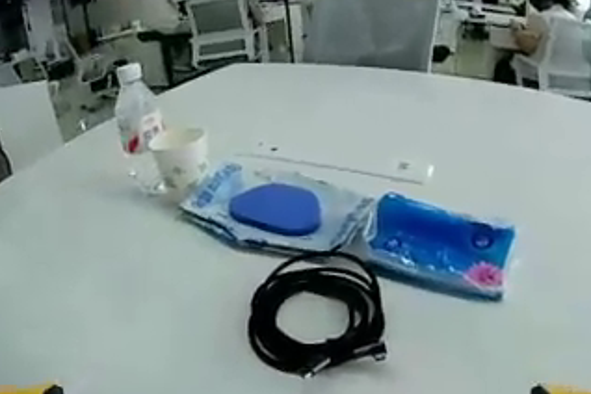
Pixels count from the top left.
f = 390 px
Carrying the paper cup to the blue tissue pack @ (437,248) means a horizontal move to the right in the frame.
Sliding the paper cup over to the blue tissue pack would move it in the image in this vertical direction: down.
